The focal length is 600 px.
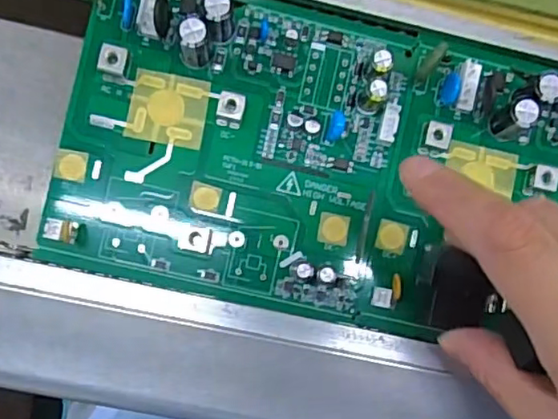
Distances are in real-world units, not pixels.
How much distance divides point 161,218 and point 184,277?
0.082ft

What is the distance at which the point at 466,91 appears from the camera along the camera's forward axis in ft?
0.806

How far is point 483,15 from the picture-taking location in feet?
0.806

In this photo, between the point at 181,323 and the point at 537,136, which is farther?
the point at 537,136

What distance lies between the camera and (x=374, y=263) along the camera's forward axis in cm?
24.2

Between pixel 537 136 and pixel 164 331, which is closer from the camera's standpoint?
pixel 164 331

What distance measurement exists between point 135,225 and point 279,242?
5.7 centimetres

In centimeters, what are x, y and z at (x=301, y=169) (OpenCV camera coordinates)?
(0.9, -1.6, 24.5)

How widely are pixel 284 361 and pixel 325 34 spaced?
133 mm

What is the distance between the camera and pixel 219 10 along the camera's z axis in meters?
0.229

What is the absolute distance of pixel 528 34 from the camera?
0.248m

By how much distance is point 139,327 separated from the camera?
0.735ft

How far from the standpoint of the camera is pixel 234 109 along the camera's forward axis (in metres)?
0.237

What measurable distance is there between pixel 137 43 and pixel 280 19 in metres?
0.058

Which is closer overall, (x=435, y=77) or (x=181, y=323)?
(x=181, y=323)

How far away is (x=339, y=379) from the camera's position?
22.6 centimetres

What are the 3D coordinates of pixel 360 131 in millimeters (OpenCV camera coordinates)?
(34, -32, 248)

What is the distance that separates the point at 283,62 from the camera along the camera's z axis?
0.248m

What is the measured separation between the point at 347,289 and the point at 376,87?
0.080 metres

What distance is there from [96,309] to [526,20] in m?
0.204

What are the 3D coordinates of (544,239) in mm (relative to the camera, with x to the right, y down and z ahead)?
(72, 8, 158)
